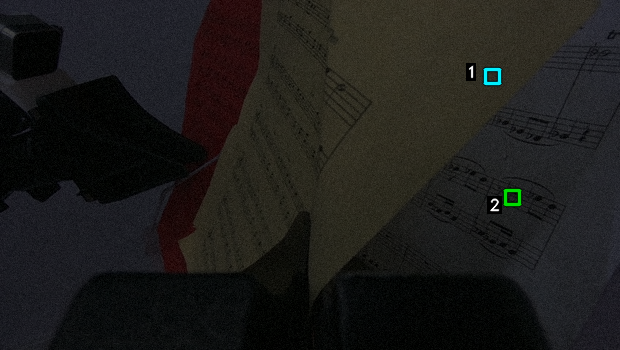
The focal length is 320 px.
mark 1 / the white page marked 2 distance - 0.06 meters
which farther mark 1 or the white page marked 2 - the white page marked 2
